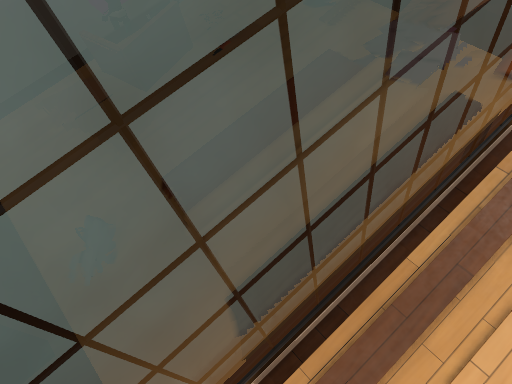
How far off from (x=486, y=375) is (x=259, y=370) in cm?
75.7

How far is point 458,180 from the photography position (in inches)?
97.69

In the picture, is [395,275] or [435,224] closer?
[395,275]

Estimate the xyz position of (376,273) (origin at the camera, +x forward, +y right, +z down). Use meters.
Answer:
(2.329, 0.704, 0.476)

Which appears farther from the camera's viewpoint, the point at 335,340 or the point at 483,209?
the point at 483,209

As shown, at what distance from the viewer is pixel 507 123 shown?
5.634 feet

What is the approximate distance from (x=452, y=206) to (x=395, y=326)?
130.5cm

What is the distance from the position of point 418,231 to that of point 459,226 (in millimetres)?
811

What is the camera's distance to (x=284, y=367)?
214.8 cm

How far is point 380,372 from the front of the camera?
54.22 inches

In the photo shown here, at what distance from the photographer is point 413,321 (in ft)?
4.740

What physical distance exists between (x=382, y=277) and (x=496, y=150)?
1.183 meters

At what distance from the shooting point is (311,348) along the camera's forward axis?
2.175 m

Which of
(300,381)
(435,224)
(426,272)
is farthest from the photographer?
(435,224)

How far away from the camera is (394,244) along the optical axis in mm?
2341

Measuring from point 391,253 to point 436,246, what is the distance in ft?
2.600

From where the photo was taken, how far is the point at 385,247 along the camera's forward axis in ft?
5.102

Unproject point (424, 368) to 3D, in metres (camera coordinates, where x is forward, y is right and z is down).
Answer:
(1.386, 0.586, 0.614)

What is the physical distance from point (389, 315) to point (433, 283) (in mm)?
211

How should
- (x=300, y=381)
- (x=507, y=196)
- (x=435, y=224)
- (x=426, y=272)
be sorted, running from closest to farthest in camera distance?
(x=300, y=381), (x=426, y=272), (x=507, y=196), (x=435, y=224)

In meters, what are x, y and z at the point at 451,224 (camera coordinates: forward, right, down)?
(1.639, 0.804, 0.134)

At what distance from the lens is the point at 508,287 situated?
147.7 centimetres
